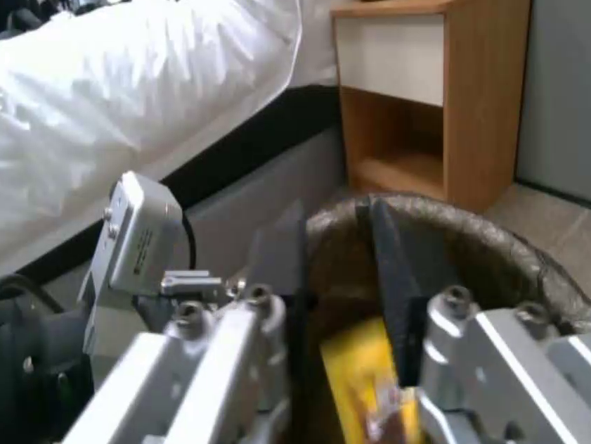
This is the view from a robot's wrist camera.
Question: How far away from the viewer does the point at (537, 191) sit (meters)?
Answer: 0.915 m

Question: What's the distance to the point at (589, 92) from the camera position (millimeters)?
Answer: 760 mm

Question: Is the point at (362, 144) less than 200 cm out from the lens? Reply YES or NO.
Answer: YES

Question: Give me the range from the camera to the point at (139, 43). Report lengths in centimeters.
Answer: 76.6 cm

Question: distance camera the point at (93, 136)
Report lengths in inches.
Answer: 29.2 in

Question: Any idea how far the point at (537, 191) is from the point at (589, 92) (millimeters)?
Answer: 224 mm

